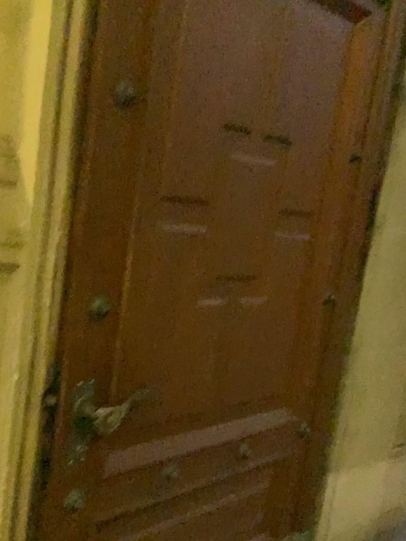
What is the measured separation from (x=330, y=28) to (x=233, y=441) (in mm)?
1379

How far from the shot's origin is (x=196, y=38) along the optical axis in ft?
6.13

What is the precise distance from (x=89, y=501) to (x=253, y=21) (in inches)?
54.9

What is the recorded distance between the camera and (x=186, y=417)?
2.15 m

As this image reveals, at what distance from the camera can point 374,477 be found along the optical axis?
3150 millimetres

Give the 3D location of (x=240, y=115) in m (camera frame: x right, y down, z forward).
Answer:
(0.11, -0.44, 2.06)

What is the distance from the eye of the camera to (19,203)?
2329 mm

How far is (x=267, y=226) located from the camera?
2.28m

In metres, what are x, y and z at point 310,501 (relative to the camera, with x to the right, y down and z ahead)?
(0.44, 0.93, 2.82)

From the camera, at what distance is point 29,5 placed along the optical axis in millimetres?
2284

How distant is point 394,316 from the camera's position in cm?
295

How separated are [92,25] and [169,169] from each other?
1.34 ft

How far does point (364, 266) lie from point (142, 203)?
1217mm

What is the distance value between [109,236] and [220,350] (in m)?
0.62

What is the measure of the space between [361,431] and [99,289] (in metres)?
1.64

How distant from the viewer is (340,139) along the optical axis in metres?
2.47

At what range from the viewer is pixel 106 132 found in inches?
67.2

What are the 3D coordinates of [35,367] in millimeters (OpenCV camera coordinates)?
(-416, 241, 1772)
